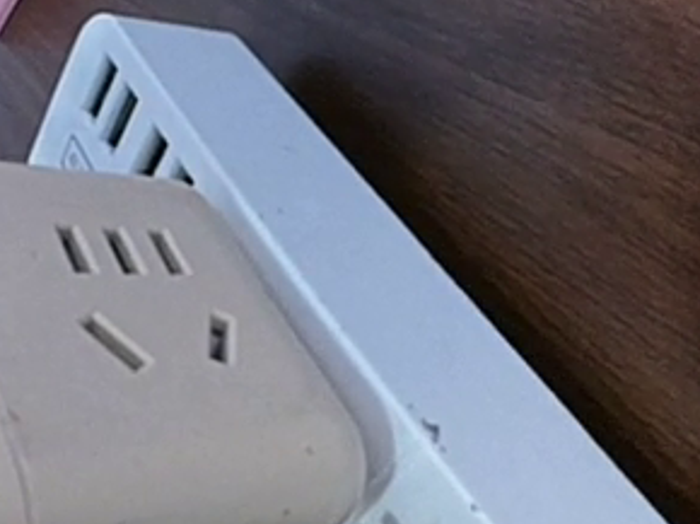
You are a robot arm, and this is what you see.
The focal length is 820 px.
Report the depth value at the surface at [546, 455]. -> 4.0 inches
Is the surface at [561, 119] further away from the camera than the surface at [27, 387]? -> Yes
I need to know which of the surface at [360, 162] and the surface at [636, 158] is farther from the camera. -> The surface at [360, 162]
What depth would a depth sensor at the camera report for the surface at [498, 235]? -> 5.4 inches
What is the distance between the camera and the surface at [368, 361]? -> 4.0 inches
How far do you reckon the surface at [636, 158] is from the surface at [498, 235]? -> 1.1 inches
